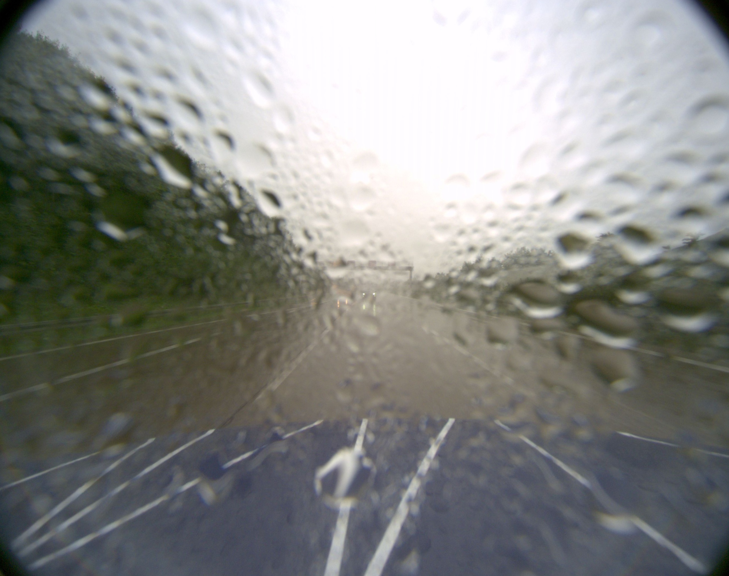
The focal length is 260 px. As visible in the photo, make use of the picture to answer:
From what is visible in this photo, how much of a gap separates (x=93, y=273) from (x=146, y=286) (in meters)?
2.70

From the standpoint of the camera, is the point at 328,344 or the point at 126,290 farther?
the point at 126,290

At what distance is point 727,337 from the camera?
531cm

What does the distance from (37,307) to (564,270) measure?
3536 centimetres

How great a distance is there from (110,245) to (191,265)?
5145 millimetres

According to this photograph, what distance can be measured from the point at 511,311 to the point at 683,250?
26195mm

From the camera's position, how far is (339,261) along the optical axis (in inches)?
2066

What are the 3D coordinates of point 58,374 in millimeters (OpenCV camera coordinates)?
(-6629, 1803, 5528)

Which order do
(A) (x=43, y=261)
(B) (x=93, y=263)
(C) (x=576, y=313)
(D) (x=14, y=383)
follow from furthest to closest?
(B) (x=93, y=263), (A) (x=43, y=261), (C) (x=576, y=313), (D) (x=14, y=383)

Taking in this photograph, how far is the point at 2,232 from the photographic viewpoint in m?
11.6

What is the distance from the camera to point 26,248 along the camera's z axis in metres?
10.9

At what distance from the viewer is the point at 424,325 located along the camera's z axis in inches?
439

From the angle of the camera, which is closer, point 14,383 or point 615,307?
point 14,383

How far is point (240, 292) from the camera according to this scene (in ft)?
93.3

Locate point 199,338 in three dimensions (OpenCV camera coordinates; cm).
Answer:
(-608, 175, 936)

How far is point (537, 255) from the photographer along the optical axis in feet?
155

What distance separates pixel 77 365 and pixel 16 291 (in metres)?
9.49

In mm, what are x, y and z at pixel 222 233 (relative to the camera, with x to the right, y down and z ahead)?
(-28283, -11335, 50274)

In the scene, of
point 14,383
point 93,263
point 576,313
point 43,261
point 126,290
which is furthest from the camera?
point 126,290

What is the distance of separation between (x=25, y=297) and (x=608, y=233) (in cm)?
5258

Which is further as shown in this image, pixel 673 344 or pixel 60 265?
pixel 60 265

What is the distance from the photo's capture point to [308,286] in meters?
61.2

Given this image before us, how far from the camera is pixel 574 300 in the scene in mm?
9453
